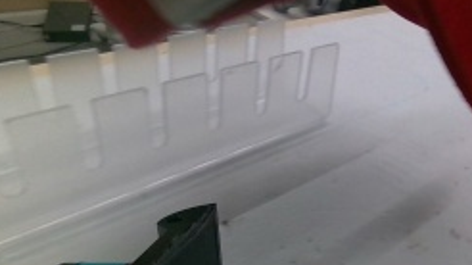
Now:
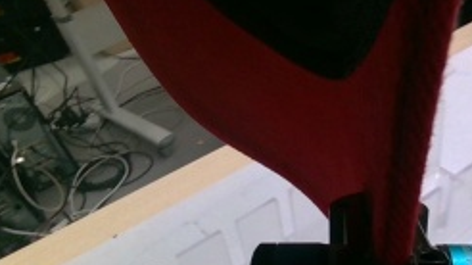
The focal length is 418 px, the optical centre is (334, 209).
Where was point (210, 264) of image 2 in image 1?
[9, 94]
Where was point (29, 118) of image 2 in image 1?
out of view
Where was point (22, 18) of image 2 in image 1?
out of view
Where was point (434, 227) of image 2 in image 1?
[253, 106]
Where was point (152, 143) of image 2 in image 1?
hidden
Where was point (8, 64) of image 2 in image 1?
out of view
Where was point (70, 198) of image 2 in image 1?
out of view
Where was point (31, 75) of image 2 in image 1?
out of view
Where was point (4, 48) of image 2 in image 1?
out of view
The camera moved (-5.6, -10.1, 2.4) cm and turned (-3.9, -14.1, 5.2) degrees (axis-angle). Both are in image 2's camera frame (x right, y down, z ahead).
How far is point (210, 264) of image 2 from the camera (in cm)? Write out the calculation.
Same point in image 1: (9, 94)
Lens distortion: small
Without the rotation = (9, 94) rotated by (3.9, 14.1, -5.2) degrees = (137, 104)
Disparity in y = 104 - 264 = -160 px
Pixels from centre = 104 - 209 = -105 px
Depth = (focal length * move down - pixels from centre * move ahead) / disparity = (418 * (-10.1) - (-105) * 2.4) / (-160) = (-4221.8 - (-252)) / (-160) = -3969.8 / (-160) = 24.8 cm
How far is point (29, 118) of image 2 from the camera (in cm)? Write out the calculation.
Same point in image 1: out of view, so can't triangulate
Depth by eye ≈ 134.2 cm
